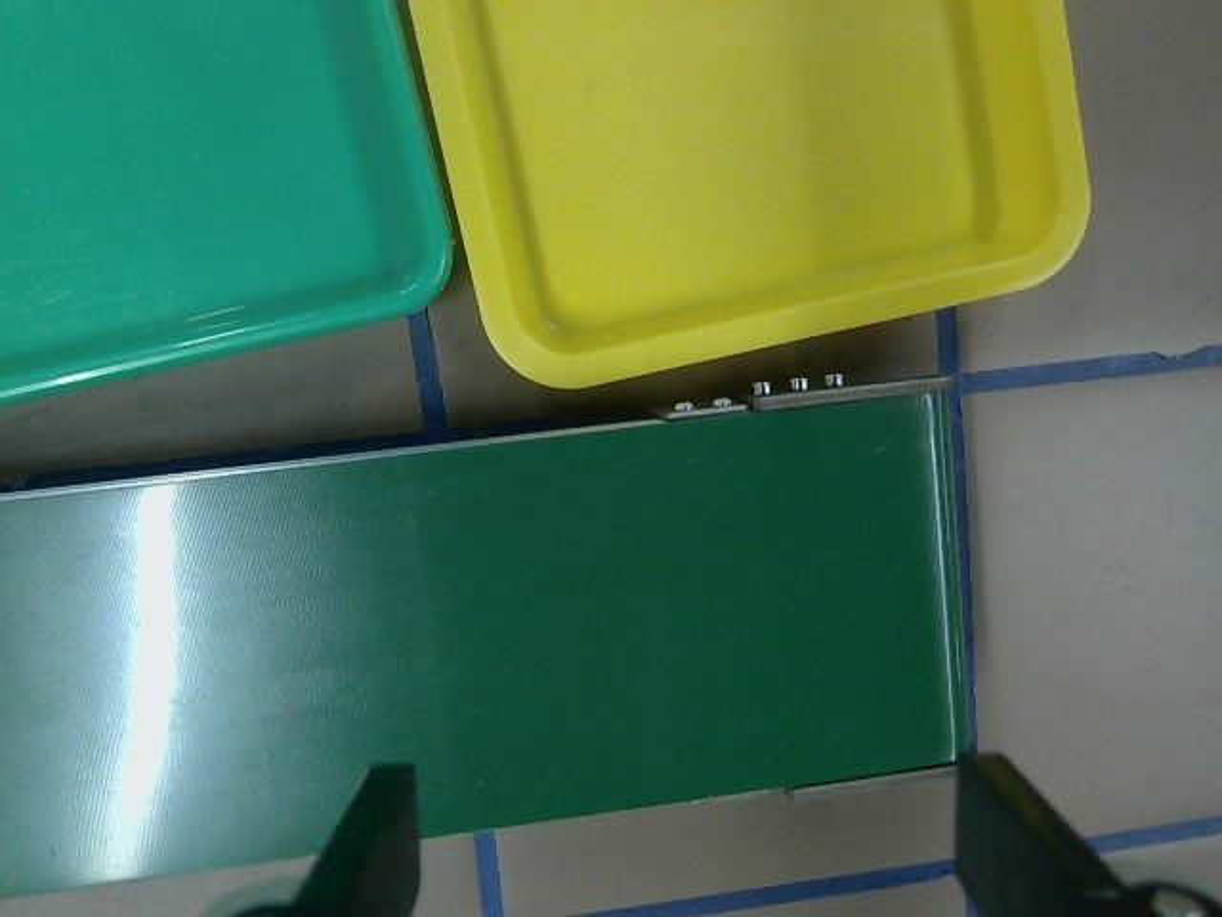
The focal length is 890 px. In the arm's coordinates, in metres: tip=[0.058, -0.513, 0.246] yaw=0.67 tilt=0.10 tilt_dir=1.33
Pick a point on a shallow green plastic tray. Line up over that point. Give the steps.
Shallow green plastic tray: at (218, 176)
Going straight down, the gripper lands at: (609, 588)
Gap right in the image ≈ -0.157 m
Gap up in the image ≈ 0.170 m
Image right, in the arm's axes = (cos(yaw), sin(yaw)) = (cos(0.67), sin(0.67)) = (0.784, 0.621)
Image up, in the arm's axes = (-sin(yaw), cos(yaw)) = (-0.621, 0.784)
Move = gap right * image right + gap up * image up = -0.157 * (0.784, 0.621) + 0.170 * (-0.621, 0.784) = (-0.229, 0.036) m
New position = tip + move = (0.058, -0.513) + (-0.229, 0.036) = (-0.171, -0.477) m
Length of the move = sqrt((-0.229)^2 + 0.036^2) = 0.232 m
Already lined up (within 0.02 m)? 0.232 >= 0.02, so no
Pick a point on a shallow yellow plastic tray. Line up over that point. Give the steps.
Shallow yellow plastic tray: at (694, 180)
Going straight down, the gripper lands at: (609, 588)
Gap right in the image ≈ 0.044 m
Gap up in the image ≈ 0.169 m
Image right, in the arm's axes = (cos(yaw), sin(yaw)) = (cos(0.67), sin(0.67)) = (0.784, 0.621)
Image up, in the arm's axes = (-sin(yaw), cos(yaw)) = (-0.621, 0.784)
Move = gap right * image right + gap up * image up = 0.044 * (0.784, 0.621) + 0.169 * (-0.621, 0.784) = (-0.070, 0.160) m
New position = tip + move = (0.058, -0.513) + (-0.070, 0.160) = (-0.012, -0.353) m
Length of the move = sqrt((-0.070)^2 + 0.160^2) = 0.175 m
Already lined up (within 0.02 m)? 0.175 >= 0.02, so no
